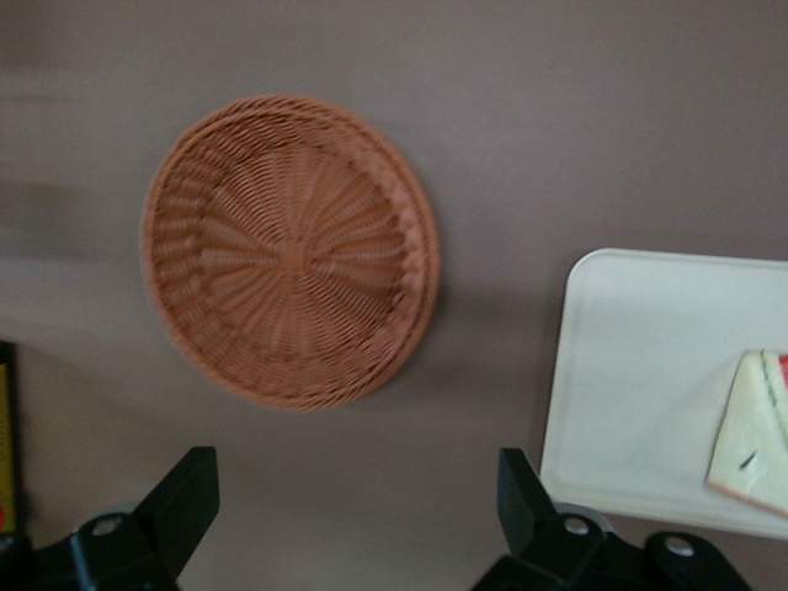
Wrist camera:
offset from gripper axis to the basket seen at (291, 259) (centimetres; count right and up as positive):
-9.4, 4.1
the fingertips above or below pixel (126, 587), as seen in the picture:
above
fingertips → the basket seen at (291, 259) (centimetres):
34.9
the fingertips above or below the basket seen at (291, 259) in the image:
below
